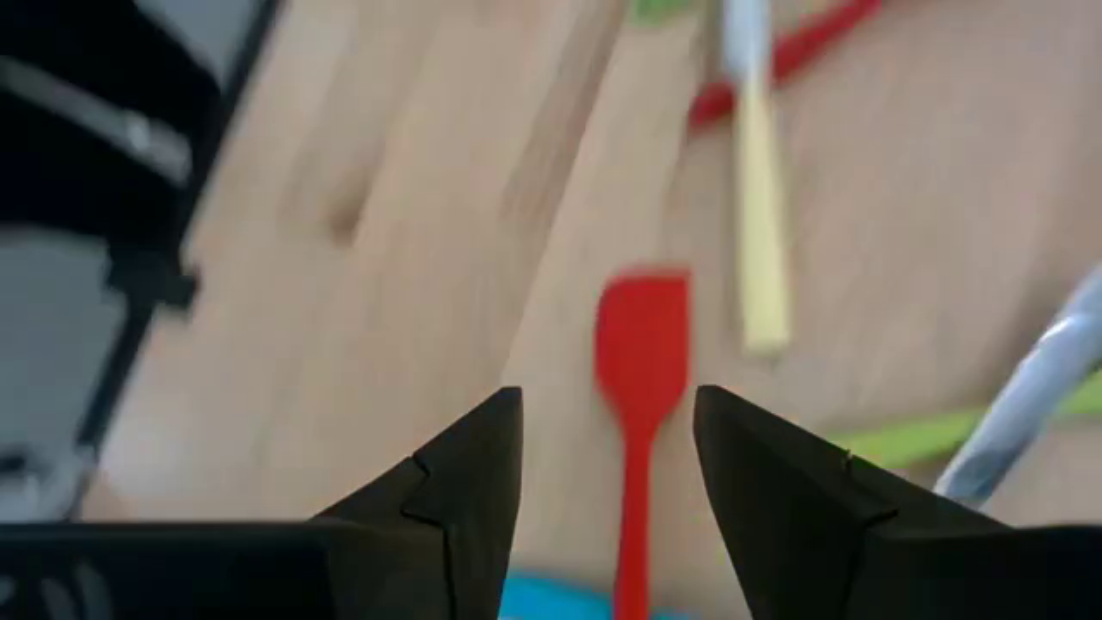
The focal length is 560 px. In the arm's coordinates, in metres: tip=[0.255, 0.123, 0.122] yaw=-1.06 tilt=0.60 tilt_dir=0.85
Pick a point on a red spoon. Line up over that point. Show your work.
Red spoon: pixel (644, 300)
Going straight down, the gripper lands at: (647, 420)
Error right in the picture ≈ 0.001 m
Error up in the picture ≈ 0.050 m
Picture right, in the arm's axes = (cos(yaw), sin(yaw)) = (cos(-1.06), sin(-1.06)) = (0.489, -0.872)
Picture up, in the arm's axes = (-sin(yaw), cos(yaw)) = (0.872, 0.489)
Move = error right × picture right + error up × picture up = 0.001 × (0.489, -0.872) + 0.050 × (0.872, 0.489) = (0.044, 0.024) m
New position = tip + move = (0.255, 0.123) + (0.044, 0.024) = (0.299, 0.147) m
Length of the move = √(0.044² + 0.024²) = 0.050 m
Already lined up (within 0.02 m)? 0.050 ≥ 0.02, so no
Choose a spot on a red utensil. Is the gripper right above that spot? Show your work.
Red utensil: pixel (804, 43)
Going straight down, the gripper lands at: (647, 420)
Error right in the picture ≈ 0.071 m
Error up in the picture ≈ 0.154 m
Picture right, in the arm's axes = (cos(yaw), sin(yaw)) = (cos(-1.06), sin(-1.06)) = (0.489, -0.872)
Picture up, in the arm's axes = (-sin(yaw), cos(yaw)) = (0.872, 0.489)
Move = error right × picture right + error up × picture up = 0.071 × (0.489, -0.872) + 0.154 × (0.872, 0.489) = (0.169, 0.013) m
New position = tip + move = (0.255, 0.123) + (0.169, 0.013) = (0.424, 0.136) m
Length of the move = √(0.169² + 0.013²) = 0.169 m
Lined up (within 0.02 m)? 0.169 ≥ 0.02, so no
